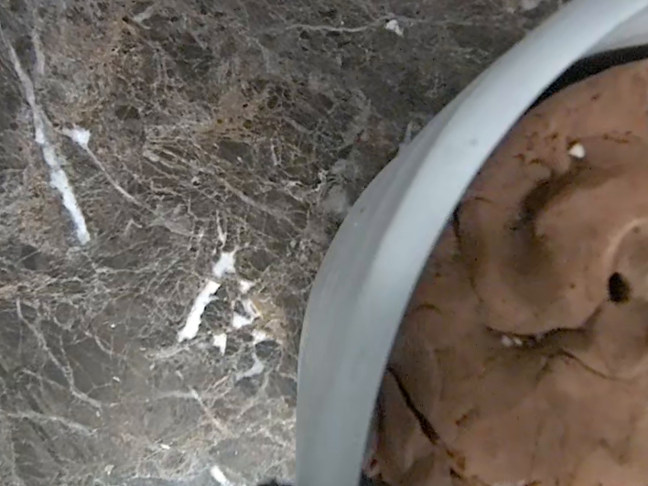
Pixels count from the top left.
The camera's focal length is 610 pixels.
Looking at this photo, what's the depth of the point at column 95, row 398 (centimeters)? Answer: About 25.3 cm.
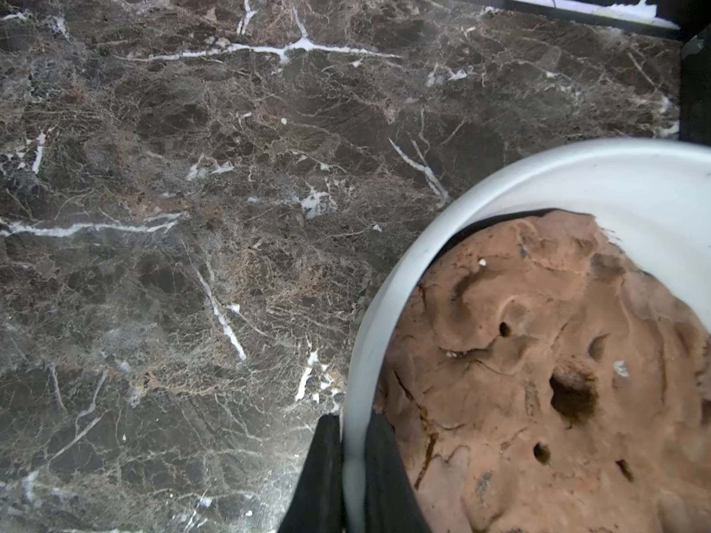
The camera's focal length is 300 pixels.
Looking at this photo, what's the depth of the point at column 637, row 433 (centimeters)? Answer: About 11.3 cm.
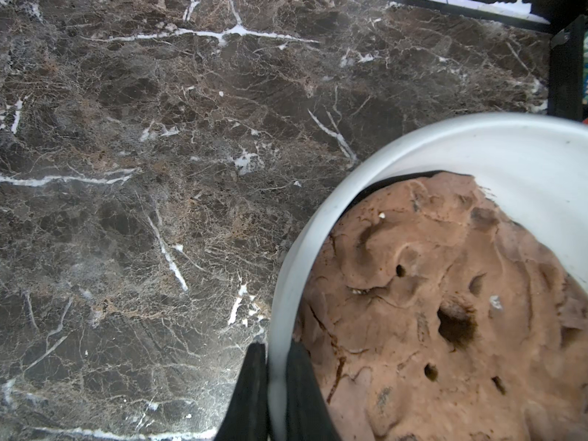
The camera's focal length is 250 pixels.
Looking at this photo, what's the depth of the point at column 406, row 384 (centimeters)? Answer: About 11.3 cm.
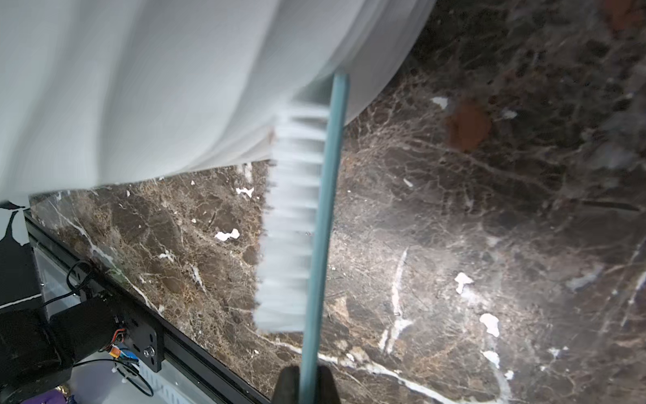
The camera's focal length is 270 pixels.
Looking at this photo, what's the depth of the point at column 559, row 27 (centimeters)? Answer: About 12.4 cm.
